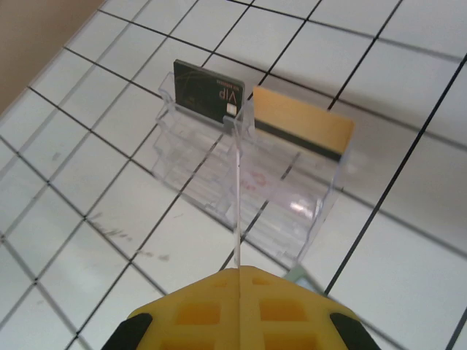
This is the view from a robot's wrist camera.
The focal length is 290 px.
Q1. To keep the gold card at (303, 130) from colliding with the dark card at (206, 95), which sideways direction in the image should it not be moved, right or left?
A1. left

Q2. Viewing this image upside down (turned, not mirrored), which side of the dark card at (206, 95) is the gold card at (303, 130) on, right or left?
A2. left

